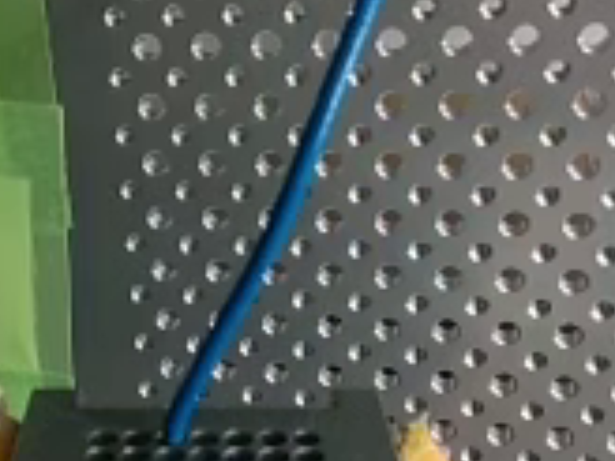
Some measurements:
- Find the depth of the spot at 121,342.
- 41.8 cm
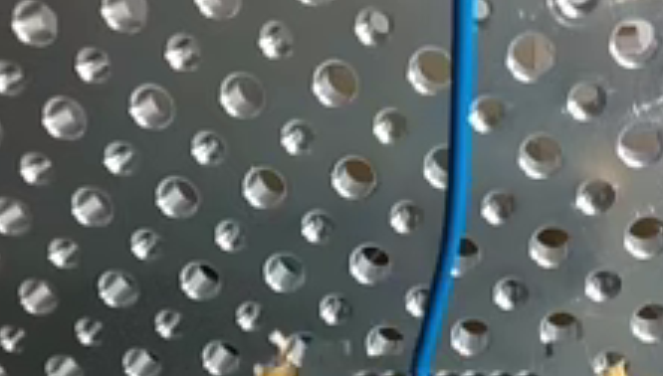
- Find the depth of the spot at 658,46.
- 17.2 cm
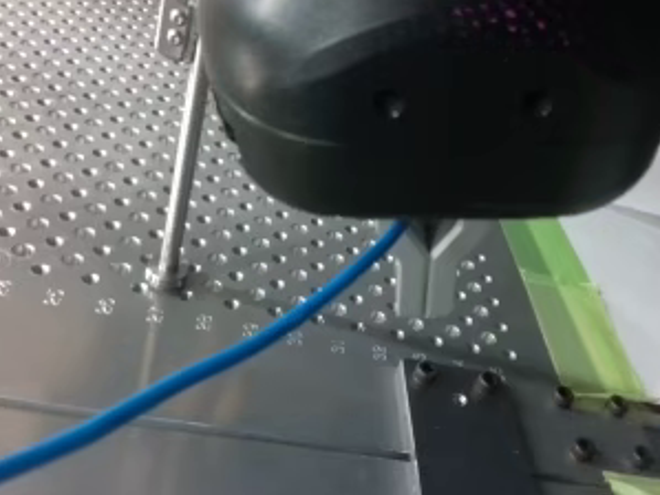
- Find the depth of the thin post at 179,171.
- 27.2 cm
